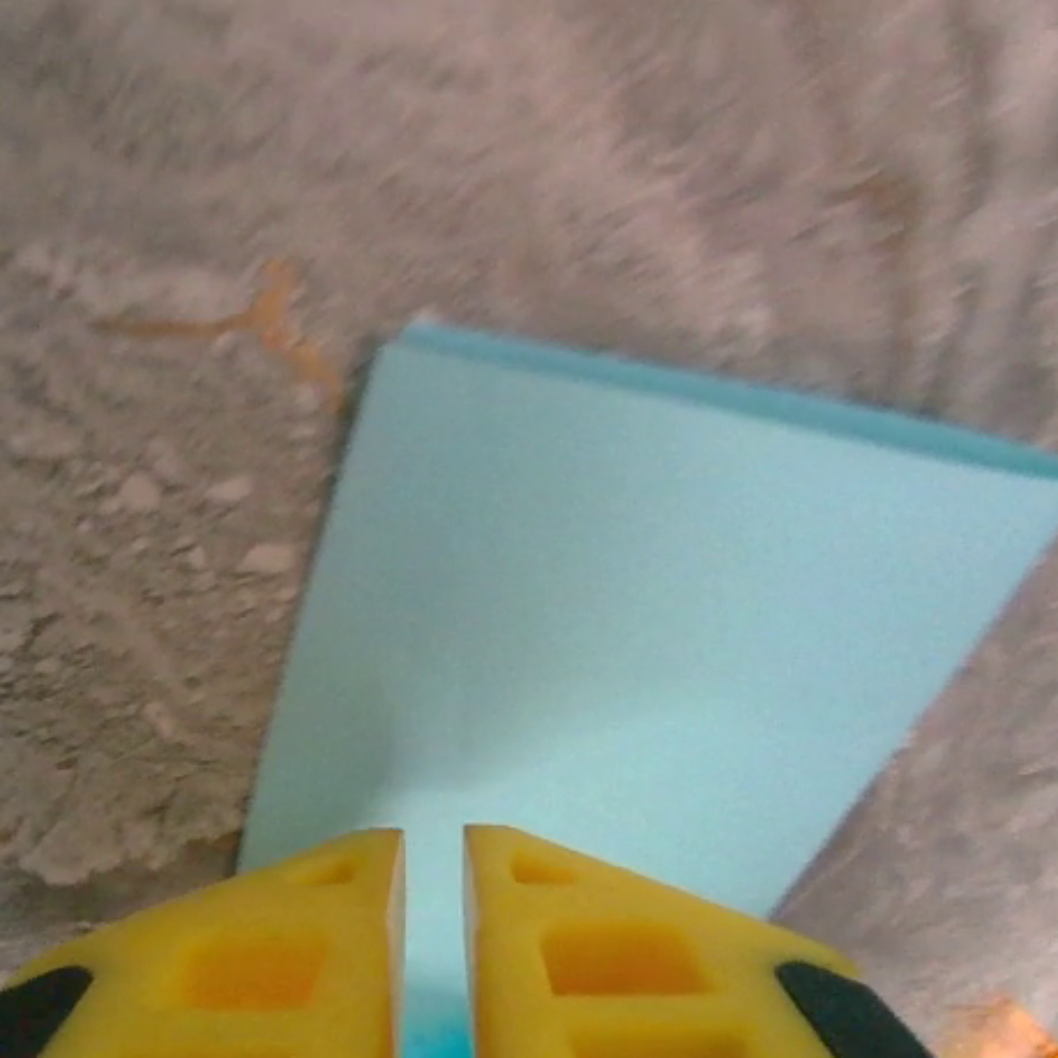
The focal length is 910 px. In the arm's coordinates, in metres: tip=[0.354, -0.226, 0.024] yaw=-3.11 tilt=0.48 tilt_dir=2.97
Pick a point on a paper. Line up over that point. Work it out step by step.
Paper: at (637, 628)
Where the gripper would land: (395, 821)
Offset right in the picture ≈ 0.029 m
Offset up in the picture ≈ 0.018 m
Picture right, in the arm's axes = (cos(yaw), sin(yaw)) = (cos(-3.11), sin(-3.11)) = (-1.000, -0.032)
Picture up, in the arm's axes = (-sin(yaw), cos(yaw)) = (0.032, -1.000)
Move = offset right · picture right + offset up · picture up = 0.029 · (-1.000, -0.032) + 0.018 · (0.032, -1.000) = (-0.028, -0.019) m
Target = tip + move = (0.354, -0.226) + (-0.028, -0.019) = (0.326, -0.245) m
Length of the move = √((-0.028)² + (-0.019)²) = 0.034 m
Lined up before moving (within 0.02 m)? 0.034 ≥ 0.02, so no
